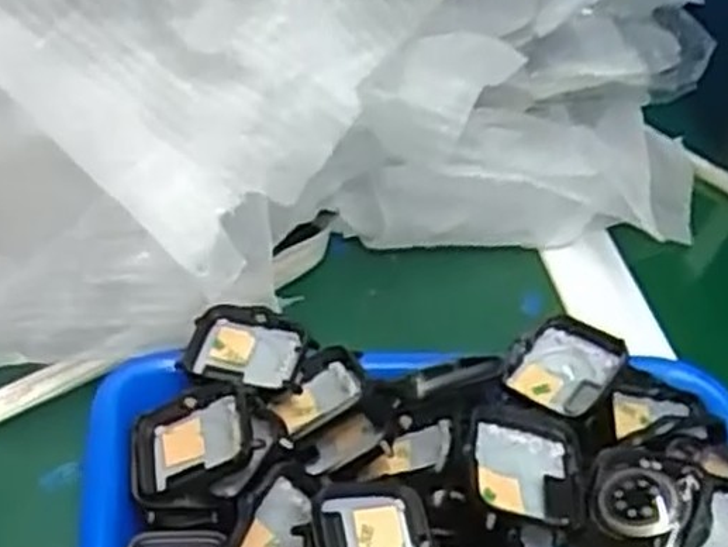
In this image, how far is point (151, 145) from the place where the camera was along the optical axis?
36.5 cm

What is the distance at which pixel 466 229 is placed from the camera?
0.49m

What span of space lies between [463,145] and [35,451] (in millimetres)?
223

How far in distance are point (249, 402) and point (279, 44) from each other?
13.2cm

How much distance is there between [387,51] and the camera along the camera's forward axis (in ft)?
1.27

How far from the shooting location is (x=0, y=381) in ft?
1.15

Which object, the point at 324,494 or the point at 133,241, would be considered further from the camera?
the point at 133,241

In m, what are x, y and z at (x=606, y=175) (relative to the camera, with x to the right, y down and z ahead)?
(0.112, -0.045, 0.477)

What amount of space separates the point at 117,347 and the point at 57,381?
30 mm

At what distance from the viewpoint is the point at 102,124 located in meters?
0.36

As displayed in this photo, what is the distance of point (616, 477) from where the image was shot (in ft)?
1.05

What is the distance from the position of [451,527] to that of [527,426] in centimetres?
4.3

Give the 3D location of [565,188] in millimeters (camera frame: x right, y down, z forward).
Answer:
(93, -39, 476)

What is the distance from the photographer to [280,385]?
1.166ft

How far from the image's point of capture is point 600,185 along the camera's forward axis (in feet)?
1.57

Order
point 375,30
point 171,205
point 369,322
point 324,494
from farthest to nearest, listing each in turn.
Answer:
point 369,322 → point 375,30 → point 171,205 → point 324,494

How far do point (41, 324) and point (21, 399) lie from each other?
3.4 centimetres

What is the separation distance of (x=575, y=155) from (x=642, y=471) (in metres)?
0.19

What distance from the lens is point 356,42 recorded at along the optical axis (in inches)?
15.43

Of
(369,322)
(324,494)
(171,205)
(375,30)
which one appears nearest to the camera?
(324,494)

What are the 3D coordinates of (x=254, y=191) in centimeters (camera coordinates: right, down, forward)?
(-4.0, -3.0, 35.4)

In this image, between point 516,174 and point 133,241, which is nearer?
point 133,241

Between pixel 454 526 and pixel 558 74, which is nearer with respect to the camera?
pixel 454 526
